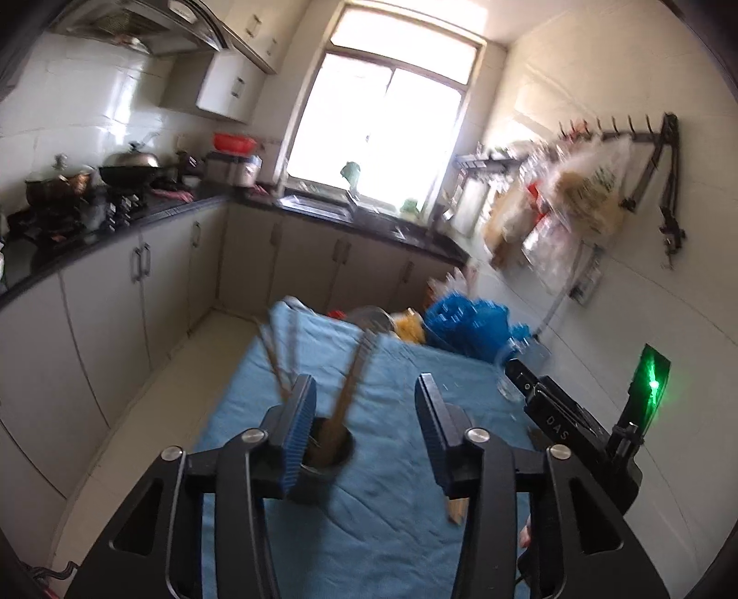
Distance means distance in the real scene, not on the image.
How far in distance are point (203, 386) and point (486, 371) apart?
121.9 centimetres

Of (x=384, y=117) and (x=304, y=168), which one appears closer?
(x=384, y=117)

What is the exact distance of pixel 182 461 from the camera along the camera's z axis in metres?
0.06

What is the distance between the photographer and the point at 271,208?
144.3 centimetres

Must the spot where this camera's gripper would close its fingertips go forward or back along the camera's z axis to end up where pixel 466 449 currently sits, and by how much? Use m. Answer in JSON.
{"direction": "back", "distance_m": 0.059}

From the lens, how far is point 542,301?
2.821 ft

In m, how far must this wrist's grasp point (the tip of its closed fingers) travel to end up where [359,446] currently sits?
0.32

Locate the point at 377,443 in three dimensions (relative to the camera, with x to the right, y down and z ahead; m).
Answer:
(0.017, 0.215, 0.414)

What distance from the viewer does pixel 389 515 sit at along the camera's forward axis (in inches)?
11.89

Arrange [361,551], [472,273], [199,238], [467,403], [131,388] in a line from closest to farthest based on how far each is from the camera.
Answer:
[361,551], [467,403], [131,388], [199,238], [472,273]

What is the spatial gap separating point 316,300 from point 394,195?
39.51 inches

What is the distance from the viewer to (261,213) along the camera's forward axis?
145.1 cm

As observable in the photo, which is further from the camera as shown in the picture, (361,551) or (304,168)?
(304,168)

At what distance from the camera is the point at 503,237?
1064 millimetres

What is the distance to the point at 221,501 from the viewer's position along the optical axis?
0.170 feet

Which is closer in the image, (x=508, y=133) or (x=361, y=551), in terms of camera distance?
(x=361, y=551)

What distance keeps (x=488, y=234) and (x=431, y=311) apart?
0.47 m

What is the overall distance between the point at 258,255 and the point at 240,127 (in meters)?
1.08

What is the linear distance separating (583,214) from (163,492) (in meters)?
0.85

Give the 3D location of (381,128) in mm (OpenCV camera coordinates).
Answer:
(114, -1325, 1789)

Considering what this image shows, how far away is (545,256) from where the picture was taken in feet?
2.50

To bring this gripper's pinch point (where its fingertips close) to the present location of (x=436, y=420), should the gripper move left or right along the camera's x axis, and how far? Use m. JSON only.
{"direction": "right", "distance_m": 0.023}

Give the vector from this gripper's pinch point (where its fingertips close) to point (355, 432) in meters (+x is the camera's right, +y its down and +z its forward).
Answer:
(-0.016, 0.163, 0.290)

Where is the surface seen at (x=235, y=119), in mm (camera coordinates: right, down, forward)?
(-867, -1254, 1421)

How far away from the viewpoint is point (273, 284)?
1.65m

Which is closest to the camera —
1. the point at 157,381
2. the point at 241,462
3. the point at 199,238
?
the point at 241,462

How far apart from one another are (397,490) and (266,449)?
353mm
